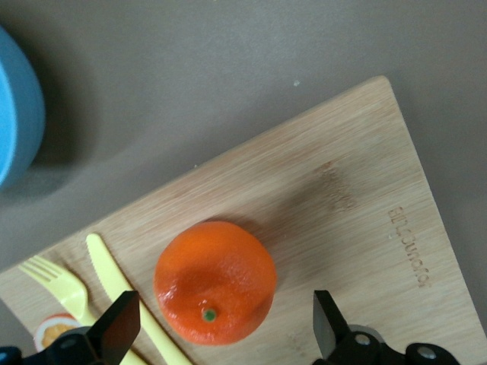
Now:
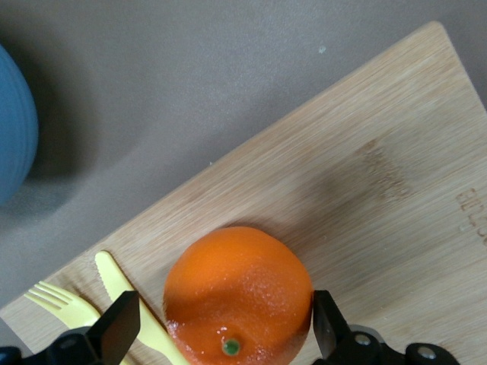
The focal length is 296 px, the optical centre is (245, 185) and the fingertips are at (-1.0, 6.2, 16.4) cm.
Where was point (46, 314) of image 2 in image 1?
[35, 285]
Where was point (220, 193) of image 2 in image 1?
[202, 192]
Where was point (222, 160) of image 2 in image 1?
[206, 166]
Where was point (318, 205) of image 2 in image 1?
[282, 209]
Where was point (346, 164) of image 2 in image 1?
[307, 179]
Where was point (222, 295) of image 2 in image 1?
[204, 275]
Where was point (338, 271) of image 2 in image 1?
[295, 263]
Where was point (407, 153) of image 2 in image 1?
[354, 175]
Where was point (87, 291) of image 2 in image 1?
[75, 267]
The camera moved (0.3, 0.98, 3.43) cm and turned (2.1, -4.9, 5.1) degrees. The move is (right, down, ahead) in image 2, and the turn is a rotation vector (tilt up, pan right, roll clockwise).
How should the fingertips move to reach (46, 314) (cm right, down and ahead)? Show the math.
Same point in image 1: (35, 285)
Lens distortion: small
Without the rotation = (35, 285) rotated by (-2.1, 4.9, -5.1) degrees = (78, 308)
Shift in x = 78 - 46 = 32 px
Pixels from centre = 78 - 245 = -167 px
Depth = (focal length · move right - pixels from centre · move ahead) / shift = (296 · 0.3 - (-167) · 3.43) / 32 = (88.8 - (-572.81)) / 32 = 661.61 / 32 = 20.7 cm
Right of the camera ≈ -14.2 cm
Down from the camera ≈ 9.1 cm
From the fingertips = (right, down, depth) - fingertips = (-14.2, 9.1, 20.7) - (-1.0, 6.2, 16.4) = (-13.2, 2.9, 4.3) cm
Between the fingers? no
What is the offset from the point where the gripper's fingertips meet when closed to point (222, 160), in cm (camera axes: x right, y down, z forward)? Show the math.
Same point in image 1: (206, 166)
Lens distortion: small
Without the rotation = (206, 166) rotated by (-2.1, 4.9, -5.1) degrees = (231, 179)
Shift in y = 179 - 160 = 19 px
Pixels from centre = 179 - 185 = -6 px
Depth = (focal length · move down - pixels from centre · move ahead) / shift = (296 · 0.98 - (-6) · 3.43) / 19 = (290.08 - (-20.58)) / 19 = 310.66 / 19 = 16.4 cm
Right of the camera = (x - centre x) · depth / focal length = (222 - 245) · 16.4 / 296 = -1.3 cm
Down from the camera = (y - centre y) · depth / focal length = (160 - 185) · 16.4 / 296 = -1.4 cm
From the fingertips = (right, down, depth) - fingertips = (-1.3, -1.4, 16.4) - (-1.0, 6.2, 16.4) = (-0.3, -7.6, 0.0) cm
Between the fingers? no
